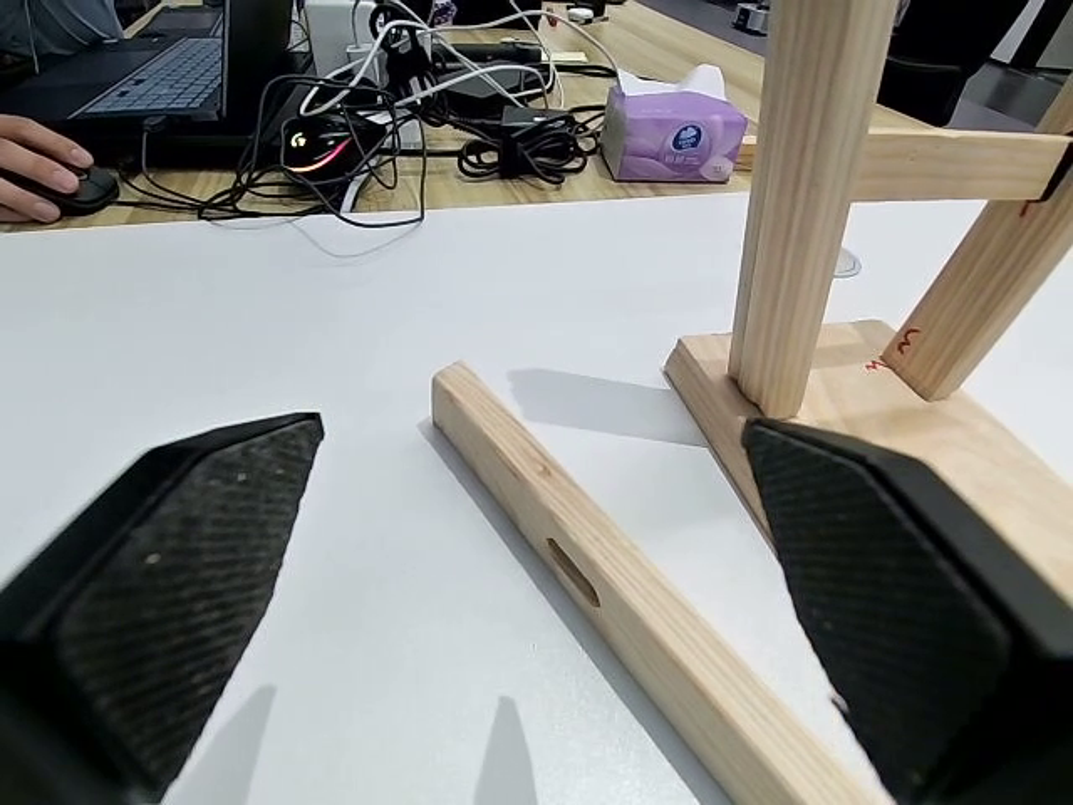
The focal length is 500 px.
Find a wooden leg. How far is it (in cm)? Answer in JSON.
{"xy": [829, 42], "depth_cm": 14.9}
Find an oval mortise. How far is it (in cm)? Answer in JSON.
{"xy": [560, 557], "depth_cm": 20.4}
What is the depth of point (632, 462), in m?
0.262
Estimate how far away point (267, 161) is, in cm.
44.6
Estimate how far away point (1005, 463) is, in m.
0.249
